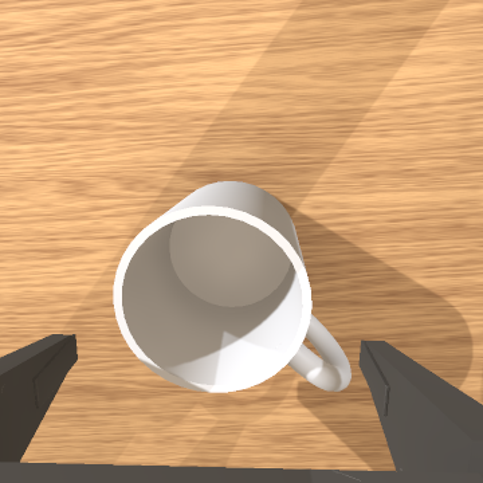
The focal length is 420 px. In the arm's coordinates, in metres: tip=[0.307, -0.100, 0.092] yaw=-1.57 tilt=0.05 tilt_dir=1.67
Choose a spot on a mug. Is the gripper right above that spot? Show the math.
Mug: pixel (223, 295)
Where the gripper would land: (235, 277)
Gap right in the picture: about -0.006 m
Gap up in the picture: about -0.010 m
Picture right, in the arm's axes = (cos(yaw), sin(yaw)) = (cos(-1.57), sin(-1.57)) = (0.001, -1.000)
Picture up, in the arm's axes = (-sin(yaw), cos(yaw)) = (1.000, 0.001)
Move = gap right * picture right + gap up * picture up = -0.006 * (0.001, -1.000) + (-0.010) * (1.000, 0.001) = (-0.010, 0.006) m
Target = tip + move = (0.307, -0.100) + (-0.010, 0.006) = (0.297, -0.094) m
Length of the move = sqrt((-0.010)^2 + 0.006^2) = 0.012 m
Lined up (within 0.02 m)? 0.012 < 0.02, so yes
